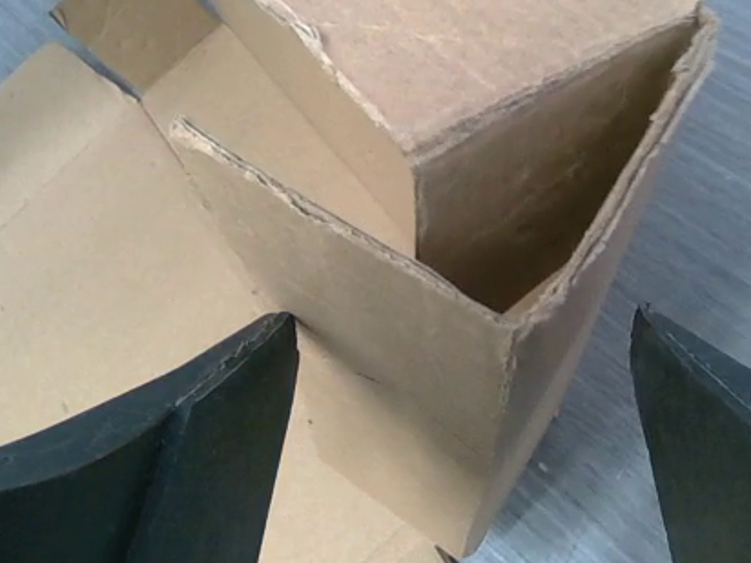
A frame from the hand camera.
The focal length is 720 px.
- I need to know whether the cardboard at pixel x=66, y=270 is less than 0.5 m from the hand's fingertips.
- Yes
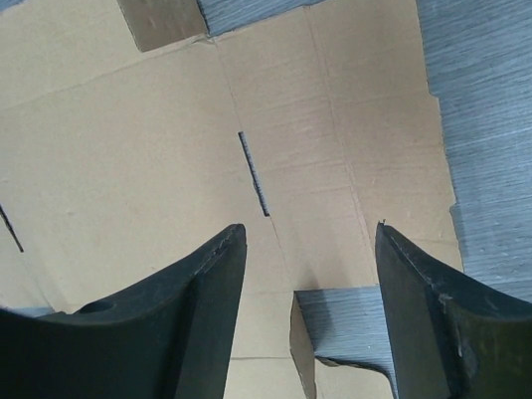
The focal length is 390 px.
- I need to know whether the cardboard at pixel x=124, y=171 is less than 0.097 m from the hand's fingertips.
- No
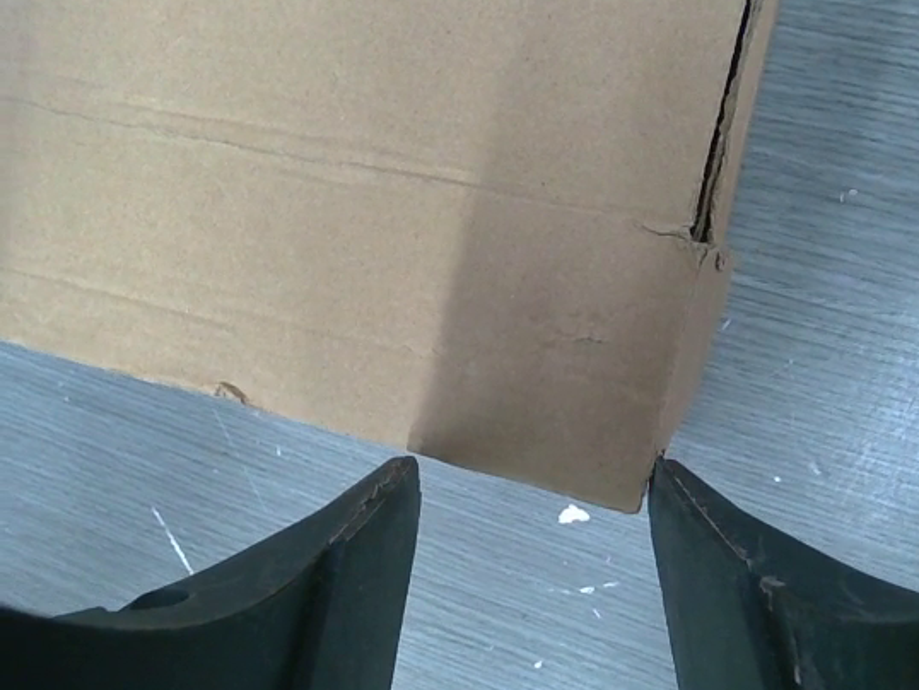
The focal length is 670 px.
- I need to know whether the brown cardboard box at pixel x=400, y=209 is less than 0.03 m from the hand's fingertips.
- No
